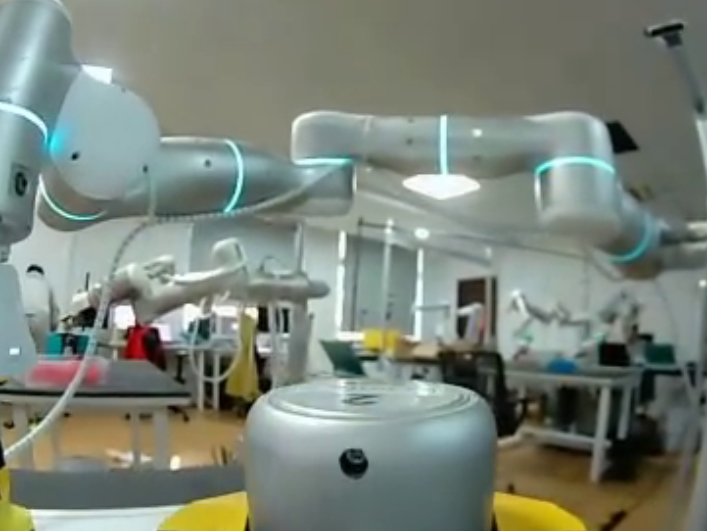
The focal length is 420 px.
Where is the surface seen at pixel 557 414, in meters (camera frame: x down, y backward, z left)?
(1.291, -3.201, -1.812)

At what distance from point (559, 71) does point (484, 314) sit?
3387 mm

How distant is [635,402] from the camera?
115.11 inches

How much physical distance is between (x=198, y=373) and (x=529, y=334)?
3.139m

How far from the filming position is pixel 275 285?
188.8 centimetres

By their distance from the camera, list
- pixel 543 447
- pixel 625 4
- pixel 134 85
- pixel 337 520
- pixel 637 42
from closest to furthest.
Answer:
pixel 337 520
pixel 625 4
pixel 637 42
pixel 134 85
pixel 543 447

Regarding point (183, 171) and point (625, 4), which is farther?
point (625, 4)

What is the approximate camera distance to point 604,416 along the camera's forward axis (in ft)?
7.705

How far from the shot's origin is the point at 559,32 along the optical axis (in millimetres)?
1875

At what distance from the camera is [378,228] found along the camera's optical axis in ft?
16.682

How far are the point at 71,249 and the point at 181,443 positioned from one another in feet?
7.917

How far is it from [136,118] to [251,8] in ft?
7.010

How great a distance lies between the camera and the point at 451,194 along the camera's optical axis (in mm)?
4431

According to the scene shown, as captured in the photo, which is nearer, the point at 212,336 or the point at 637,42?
the point at 637,42

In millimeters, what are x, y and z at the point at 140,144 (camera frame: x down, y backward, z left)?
(-107, -310, 181)

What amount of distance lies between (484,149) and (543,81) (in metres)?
2.349

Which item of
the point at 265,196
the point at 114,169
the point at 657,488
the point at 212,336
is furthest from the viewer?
the point at 212,336

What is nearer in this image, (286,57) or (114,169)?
(114,169)

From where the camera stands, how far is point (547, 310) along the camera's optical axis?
12.000 ft

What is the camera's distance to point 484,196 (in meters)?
4.409

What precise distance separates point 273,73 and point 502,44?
4.873ft

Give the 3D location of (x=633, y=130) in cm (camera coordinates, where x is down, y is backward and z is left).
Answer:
(-117.3, -266.8, -220.3)

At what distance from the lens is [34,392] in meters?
0.991
